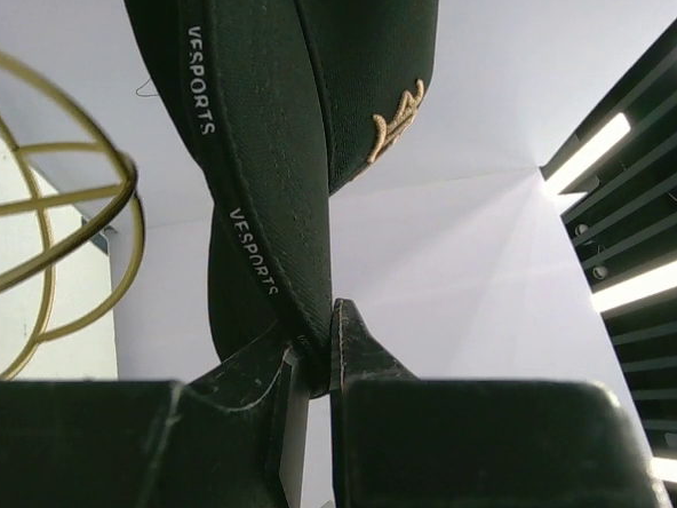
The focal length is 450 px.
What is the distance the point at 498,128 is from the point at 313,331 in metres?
0.855

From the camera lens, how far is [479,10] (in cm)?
58.8

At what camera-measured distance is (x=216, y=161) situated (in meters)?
0.097

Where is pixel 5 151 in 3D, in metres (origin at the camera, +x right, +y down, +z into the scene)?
(-0.415, -0.127, 0.554)

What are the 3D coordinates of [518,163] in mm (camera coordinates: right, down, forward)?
(409, -206, 1015)

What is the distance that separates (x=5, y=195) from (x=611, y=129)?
8.236 ft

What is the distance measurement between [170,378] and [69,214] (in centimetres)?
33.7

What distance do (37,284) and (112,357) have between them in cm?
24.0

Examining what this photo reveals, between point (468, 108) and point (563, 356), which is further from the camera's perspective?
point (563, 356)

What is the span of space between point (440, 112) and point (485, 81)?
0.285ft

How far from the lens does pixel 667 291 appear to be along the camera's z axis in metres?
2.089

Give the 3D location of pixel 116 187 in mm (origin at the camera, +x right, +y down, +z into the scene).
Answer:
(-377, -113, 758)

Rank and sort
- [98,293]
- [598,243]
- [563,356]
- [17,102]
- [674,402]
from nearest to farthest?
1. [17,102]
2. [98,293]
3. [563,356]
4. [674,402]
5. [598,243]

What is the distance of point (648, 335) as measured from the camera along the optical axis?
227.4 cm

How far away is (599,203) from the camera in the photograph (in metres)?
2.539

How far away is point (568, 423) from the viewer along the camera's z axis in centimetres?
3.2

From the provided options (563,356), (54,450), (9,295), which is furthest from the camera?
(563,356)

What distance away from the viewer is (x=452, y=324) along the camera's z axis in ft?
2.963

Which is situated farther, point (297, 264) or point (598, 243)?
point (598, 243)

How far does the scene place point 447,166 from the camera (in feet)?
3.139

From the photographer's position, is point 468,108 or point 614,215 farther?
point 614,215

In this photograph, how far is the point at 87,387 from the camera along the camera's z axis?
3.5 cm

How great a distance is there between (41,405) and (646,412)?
3.043 m
